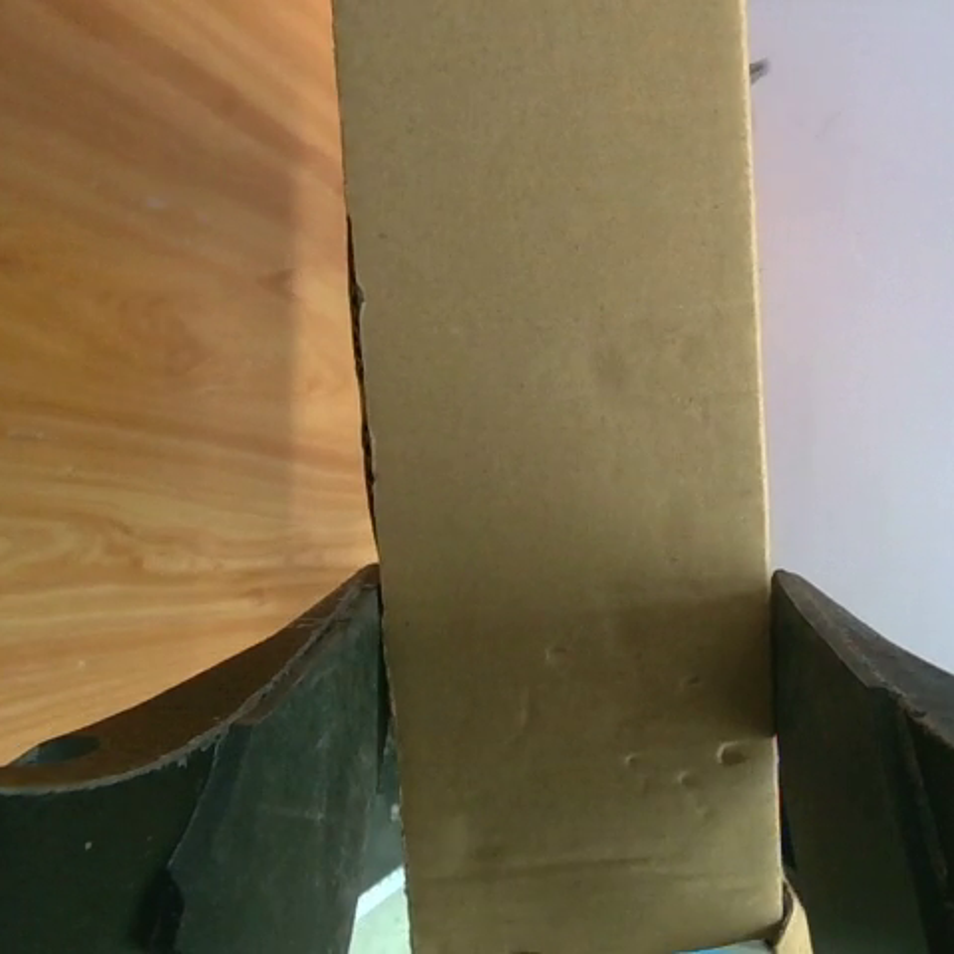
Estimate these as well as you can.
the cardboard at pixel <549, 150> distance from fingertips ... 7 cm.
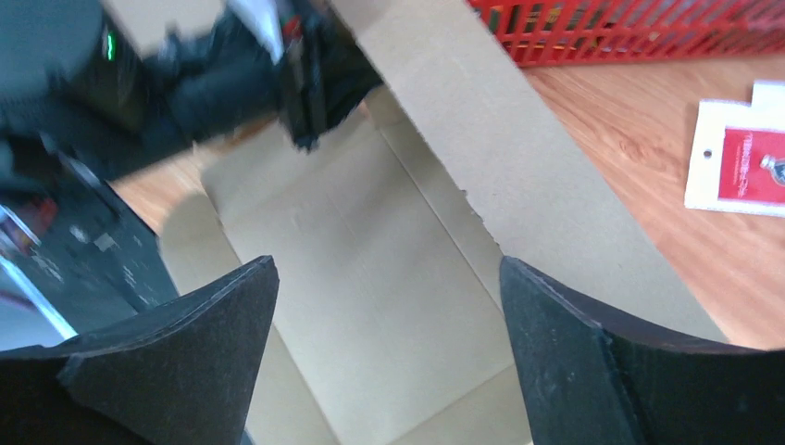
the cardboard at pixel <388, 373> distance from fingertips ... 24 cm.
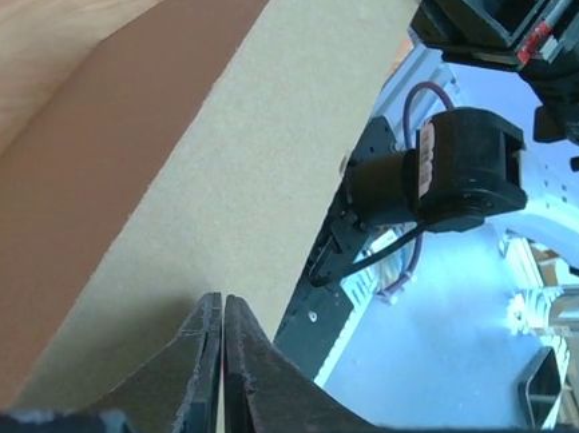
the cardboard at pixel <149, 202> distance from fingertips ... 3 cm.
